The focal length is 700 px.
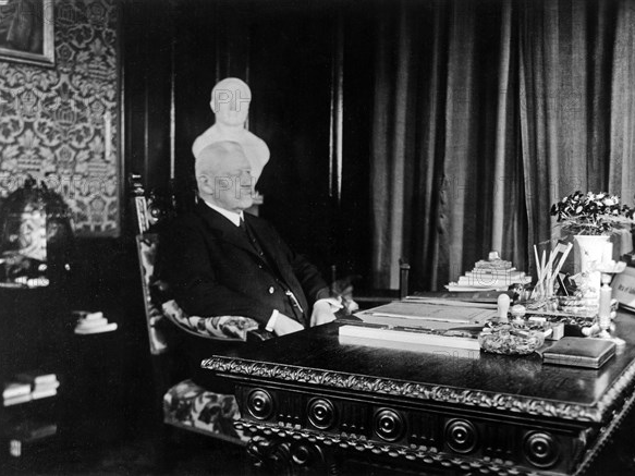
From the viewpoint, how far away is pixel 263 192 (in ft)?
13.2

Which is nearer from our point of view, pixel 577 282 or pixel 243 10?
pixel 577 282

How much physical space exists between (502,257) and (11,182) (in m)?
2.30

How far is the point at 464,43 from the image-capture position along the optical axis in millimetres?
3406

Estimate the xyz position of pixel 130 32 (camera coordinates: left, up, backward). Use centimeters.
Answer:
(96, 106, -360)

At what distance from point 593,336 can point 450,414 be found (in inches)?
27.2

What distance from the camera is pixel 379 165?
3.85 meters

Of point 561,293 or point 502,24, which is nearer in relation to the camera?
point 561,293

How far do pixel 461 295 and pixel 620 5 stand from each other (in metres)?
1.42

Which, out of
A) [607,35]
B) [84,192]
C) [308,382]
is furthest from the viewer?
[84,192]

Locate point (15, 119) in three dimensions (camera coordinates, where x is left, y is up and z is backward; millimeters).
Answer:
(1406, 553, -3268)

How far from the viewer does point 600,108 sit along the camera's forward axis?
2921 mm

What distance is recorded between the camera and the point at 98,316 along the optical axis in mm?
3406

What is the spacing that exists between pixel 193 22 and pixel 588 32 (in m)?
2.06

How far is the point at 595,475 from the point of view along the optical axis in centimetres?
234

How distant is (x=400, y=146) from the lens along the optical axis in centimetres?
374

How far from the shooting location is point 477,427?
1.54 m

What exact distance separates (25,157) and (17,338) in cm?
84

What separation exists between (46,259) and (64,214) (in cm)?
26

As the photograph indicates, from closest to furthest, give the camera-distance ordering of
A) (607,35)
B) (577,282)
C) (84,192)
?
(577,282)
(607,35)
(84,192)

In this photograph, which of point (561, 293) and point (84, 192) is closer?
point (561, 293)

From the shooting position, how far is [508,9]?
3218mm

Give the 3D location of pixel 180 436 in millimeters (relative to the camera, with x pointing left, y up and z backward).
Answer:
(640, -924, -3263)
